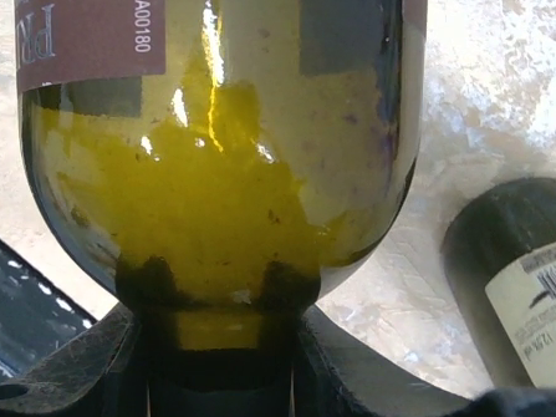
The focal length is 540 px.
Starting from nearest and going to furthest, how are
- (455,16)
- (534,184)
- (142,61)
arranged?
1. (142,61)
2. (455,16)
3. (534,184)

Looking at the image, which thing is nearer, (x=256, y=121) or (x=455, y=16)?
(x=256, y=121)

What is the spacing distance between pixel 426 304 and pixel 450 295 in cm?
1.3

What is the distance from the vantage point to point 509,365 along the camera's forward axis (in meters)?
0.192

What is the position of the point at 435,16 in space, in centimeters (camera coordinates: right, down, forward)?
(6.0, -7.4, 21.7)

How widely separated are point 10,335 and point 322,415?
254 millimetres

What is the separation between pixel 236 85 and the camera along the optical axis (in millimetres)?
81

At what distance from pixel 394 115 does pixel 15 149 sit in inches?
7.93

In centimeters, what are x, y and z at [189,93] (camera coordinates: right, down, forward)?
(-1.3, -1.7, 8.1)

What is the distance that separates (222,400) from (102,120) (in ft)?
0.197

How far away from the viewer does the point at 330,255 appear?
10.0 centimetres

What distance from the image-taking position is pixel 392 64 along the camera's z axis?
95mm

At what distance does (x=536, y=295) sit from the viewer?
194 mm

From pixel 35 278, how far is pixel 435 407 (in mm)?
247

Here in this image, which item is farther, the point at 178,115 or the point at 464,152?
the point at 464,152

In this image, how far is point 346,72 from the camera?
8.8 centimetres

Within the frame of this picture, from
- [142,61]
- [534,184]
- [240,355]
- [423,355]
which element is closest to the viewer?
[142,61]

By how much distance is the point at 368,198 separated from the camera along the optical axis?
9.8cm

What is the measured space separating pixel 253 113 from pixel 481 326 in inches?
6.68

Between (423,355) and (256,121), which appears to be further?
(423,355)

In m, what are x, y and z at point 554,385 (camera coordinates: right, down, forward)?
(0.083, 0.053, 0.169)

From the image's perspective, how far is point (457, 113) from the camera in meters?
0.237

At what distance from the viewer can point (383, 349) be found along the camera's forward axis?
0.304 m
